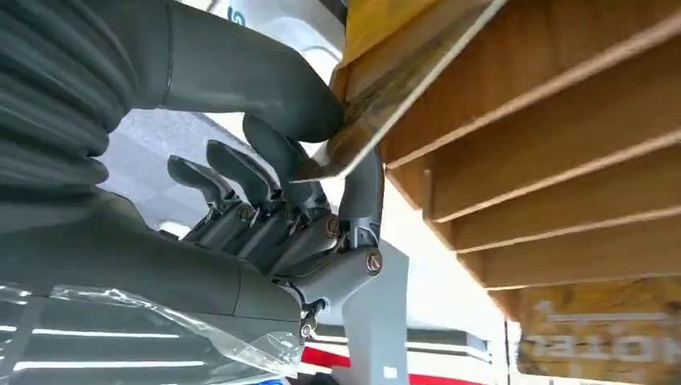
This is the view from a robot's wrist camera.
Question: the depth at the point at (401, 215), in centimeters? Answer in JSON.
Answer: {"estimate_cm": 33.7}

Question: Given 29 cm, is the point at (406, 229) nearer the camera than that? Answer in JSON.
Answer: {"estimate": false}

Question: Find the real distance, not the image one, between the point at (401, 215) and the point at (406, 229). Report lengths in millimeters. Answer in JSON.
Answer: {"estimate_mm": 35}

